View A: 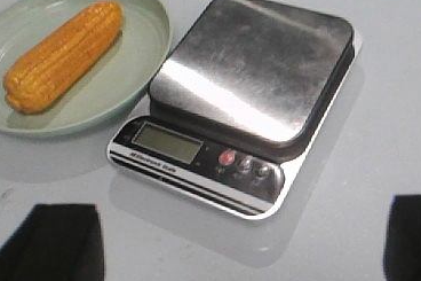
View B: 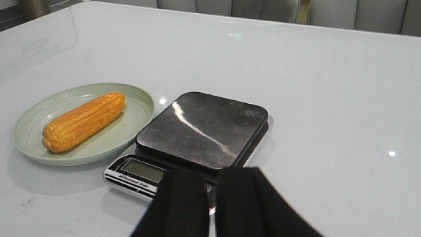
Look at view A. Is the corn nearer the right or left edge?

left

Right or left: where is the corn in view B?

left

